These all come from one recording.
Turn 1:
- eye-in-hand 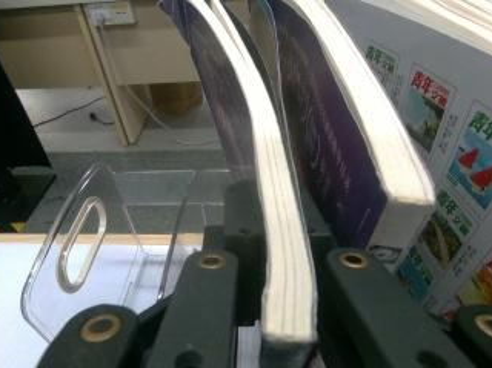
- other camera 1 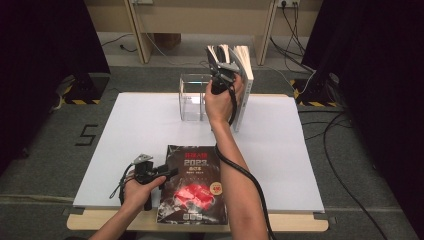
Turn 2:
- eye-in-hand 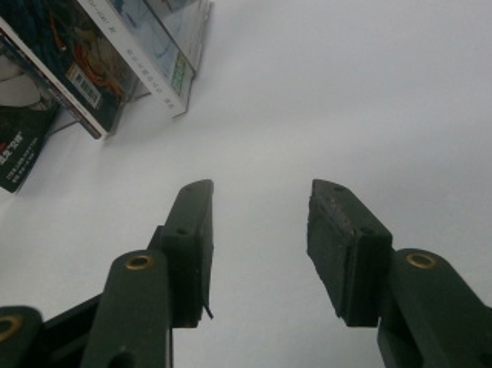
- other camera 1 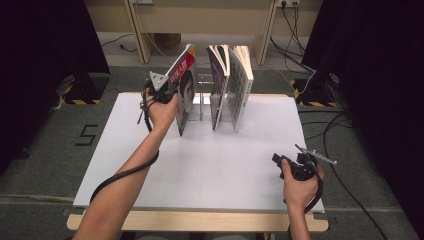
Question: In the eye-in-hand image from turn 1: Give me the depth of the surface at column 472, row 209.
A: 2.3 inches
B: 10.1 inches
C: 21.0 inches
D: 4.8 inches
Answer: D

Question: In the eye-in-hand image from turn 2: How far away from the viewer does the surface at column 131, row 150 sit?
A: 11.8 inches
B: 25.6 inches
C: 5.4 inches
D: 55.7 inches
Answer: A

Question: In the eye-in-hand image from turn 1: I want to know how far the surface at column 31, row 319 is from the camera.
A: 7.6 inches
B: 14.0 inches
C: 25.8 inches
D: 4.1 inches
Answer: A

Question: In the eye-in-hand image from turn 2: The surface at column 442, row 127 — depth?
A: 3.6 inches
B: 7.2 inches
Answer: B

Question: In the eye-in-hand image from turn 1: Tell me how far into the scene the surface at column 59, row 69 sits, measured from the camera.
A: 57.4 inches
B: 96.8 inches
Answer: A

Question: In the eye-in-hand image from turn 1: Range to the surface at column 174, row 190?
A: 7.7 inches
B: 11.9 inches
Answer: B

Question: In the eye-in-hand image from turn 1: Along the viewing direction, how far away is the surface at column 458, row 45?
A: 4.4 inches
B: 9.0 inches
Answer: A

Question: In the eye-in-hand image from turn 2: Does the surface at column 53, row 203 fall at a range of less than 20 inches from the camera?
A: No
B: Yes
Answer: B

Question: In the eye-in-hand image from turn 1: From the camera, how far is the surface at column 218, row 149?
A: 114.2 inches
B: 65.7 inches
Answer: B

